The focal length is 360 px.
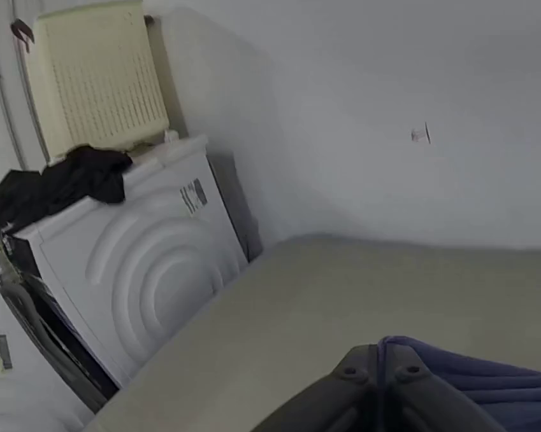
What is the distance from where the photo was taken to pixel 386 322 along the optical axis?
2.048 feet

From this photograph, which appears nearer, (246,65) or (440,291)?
(440,291)

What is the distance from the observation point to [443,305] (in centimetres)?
60.9

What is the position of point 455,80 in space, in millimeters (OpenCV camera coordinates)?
(371, -286, 641)

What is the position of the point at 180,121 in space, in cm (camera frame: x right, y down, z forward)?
(-33.5, -33.0, 127.4)

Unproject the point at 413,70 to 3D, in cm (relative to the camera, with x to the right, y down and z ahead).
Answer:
(29.5, -31.7, 69.1)

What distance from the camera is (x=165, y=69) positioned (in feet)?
3.966

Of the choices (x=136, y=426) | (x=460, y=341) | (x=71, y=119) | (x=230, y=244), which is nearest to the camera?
(x=460, y=341)

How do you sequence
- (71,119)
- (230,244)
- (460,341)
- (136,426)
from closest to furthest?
1. (460,341)
2. (136,426)
3. (71,119)
4. (230,244)

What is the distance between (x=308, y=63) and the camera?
0.848 meters

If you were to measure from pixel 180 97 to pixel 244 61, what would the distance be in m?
0.344

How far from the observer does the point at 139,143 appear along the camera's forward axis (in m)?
1.122

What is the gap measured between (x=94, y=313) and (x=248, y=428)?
1.548 ft

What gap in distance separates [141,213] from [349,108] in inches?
22.68

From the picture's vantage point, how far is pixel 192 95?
1.179 metres

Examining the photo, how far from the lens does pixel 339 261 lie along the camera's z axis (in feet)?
2.833

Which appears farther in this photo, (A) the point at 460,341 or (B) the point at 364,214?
(B) the point at 364,214

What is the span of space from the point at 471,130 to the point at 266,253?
2.009ft

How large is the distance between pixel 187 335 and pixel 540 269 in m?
0.772

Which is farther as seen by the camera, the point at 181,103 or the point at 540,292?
the point at 181,103

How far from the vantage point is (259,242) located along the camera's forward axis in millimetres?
1313

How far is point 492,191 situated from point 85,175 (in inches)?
37.30

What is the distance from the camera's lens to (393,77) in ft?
2.390
